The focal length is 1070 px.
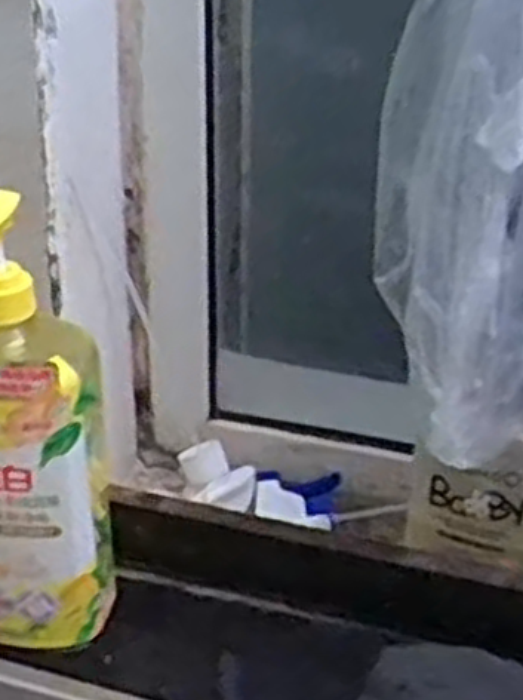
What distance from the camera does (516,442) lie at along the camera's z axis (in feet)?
1.978

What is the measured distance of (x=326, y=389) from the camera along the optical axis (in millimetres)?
935

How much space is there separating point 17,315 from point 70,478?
0.095 metres

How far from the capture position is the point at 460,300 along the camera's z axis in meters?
0.564

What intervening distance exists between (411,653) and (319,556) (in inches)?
3.06

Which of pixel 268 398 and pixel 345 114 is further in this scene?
pixel 345 114

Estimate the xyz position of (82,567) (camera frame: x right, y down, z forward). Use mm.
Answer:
(-104, 125, 616)

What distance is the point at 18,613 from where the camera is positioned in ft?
2.028

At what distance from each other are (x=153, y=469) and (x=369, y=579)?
0.726 ft

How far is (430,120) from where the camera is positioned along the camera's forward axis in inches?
21.82

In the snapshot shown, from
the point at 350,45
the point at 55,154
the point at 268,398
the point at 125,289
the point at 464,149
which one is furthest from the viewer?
the point at 350,45

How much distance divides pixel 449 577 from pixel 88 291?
0.299m

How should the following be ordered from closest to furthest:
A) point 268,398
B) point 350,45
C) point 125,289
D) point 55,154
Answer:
point 55,154, point 125,289, point 268,398, point 350,45

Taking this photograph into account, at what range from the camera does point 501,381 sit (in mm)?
562

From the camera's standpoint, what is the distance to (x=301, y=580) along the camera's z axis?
2.143ft

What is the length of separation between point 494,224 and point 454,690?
0.808 ft

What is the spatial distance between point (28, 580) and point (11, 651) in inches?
2.04

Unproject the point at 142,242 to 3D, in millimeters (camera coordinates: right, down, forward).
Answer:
(-82, -74, 732)

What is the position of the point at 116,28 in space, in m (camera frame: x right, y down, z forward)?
(-0.090, -0.199, 0.652)

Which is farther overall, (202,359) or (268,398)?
(268,398)

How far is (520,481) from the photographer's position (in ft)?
2.019

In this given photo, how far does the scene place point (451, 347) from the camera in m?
0.567

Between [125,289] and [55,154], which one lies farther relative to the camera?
[125,289]
